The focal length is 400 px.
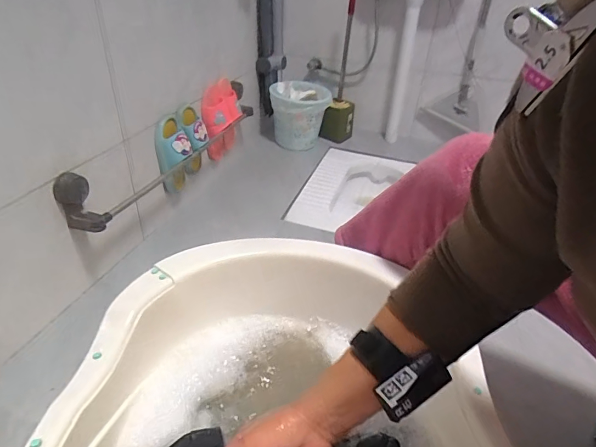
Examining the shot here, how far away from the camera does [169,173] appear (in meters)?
0.990

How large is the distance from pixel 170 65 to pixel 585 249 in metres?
1.271

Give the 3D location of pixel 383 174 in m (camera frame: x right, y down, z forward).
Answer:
(0.332, -0.190, 1.561)

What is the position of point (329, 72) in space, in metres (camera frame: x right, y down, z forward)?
(0.129, -0.631, 1.683)

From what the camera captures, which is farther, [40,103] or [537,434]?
[40,103]

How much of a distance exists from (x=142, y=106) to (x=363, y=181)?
0.811m

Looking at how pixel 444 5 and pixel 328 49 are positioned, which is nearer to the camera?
pixel 444 5

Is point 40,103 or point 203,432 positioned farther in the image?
point 40,103

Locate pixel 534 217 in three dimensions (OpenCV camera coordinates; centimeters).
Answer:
(16.4, -0.4, 28.1)

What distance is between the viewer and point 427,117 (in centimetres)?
164.3

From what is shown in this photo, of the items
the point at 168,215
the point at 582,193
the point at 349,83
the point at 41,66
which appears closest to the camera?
the point at 582,193

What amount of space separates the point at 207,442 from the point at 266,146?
4.040 ft

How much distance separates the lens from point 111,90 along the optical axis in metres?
1.093

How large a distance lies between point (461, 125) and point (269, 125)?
2.535 feet

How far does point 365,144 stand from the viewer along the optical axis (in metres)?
1.696

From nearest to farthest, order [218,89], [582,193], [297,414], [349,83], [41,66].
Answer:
[582,193] → [297,414] → [41,66] → [218,89] → [349,83]

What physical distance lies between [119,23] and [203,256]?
63.1 centimetres

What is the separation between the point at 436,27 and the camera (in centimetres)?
149.4

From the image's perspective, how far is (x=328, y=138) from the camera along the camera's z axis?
1.622m

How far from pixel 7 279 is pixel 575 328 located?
0.873m

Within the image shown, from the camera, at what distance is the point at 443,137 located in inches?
65.21

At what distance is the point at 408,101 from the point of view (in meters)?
1.645

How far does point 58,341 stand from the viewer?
77.1 cm
